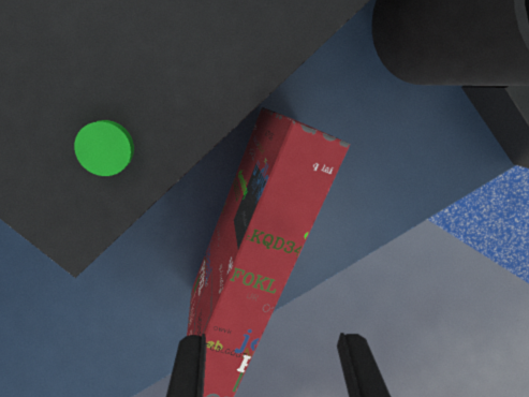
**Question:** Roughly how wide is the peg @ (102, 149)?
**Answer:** 2.1 cm

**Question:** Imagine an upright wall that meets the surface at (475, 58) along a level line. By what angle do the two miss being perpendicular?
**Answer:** 90 deg

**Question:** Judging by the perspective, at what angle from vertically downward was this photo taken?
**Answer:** 19 deg

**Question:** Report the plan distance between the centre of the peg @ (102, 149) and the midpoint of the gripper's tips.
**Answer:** 7.3 cm

